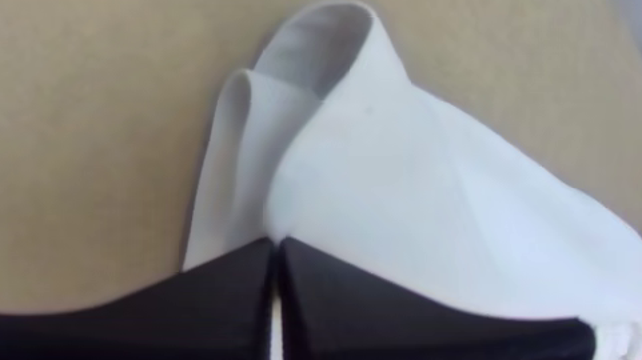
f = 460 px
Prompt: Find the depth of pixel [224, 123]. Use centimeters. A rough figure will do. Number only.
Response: 15

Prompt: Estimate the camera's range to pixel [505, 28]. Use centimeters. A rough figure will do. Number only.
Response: 25

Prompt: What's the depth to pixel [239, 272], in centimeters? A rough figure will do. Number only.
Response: 7

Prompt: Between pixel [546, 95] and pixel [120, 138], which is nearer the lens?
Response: pixel [120, 138]

